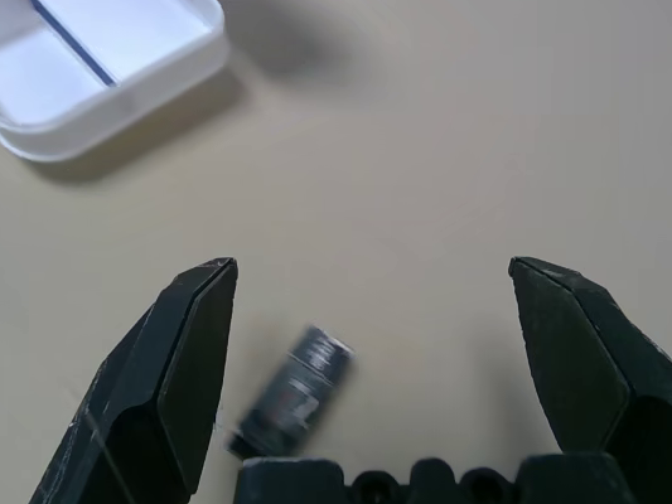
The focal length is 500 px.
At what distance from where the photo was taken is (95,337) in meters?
0.151

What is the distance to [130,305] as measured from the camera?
0.515 feet

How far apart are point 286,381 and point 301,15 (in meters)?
0.169

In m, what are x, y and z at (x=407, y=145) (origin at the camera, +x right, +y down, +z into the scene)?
(0.030, -0.044, 0.206)

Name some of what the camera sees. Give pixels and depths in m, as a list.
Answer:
- white case [130, 108]: 0.177 m

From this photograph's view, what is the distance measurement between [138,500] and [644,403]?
0.080m

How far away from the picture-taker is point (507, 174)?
209 mm

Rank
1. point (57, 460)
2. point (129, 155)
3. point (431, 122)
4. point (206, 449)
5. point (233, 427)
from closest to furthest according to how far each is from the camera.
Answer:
1. point (57, 460)
2. point (206, 449)
3. point (233, 427)
4. point (129, 155)
5. point (431, 122)

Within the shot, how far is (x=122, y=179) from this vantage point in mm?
176

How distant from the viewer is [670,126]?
0.242 m

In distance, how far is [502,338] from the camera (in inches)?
6.92

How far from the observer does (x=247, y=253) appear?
172 millimetres

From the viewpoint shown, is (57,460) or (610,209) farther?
(610,209)

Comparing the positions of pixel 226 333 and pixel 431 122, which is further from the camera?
pixel 431 122

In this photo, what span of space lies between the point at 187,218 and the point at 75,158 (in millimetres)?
47

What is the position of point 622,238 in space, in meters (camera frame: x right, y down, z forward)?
(0.119, -0.006, 0.205)

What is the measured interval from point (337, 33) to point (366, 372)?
15.5cm

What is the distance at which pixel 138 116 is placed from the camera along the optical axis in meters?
0.182
